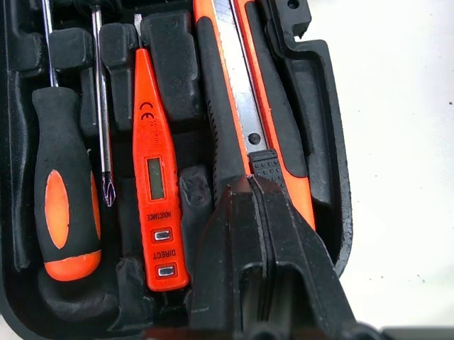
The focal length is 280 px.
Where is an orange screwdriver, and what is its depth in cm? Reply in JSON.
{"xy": [153, 151], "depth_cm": 11.1}
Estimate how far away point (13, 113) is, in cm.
11.0
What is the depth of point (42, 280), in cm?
10.7
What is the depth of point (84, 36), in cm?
11.5
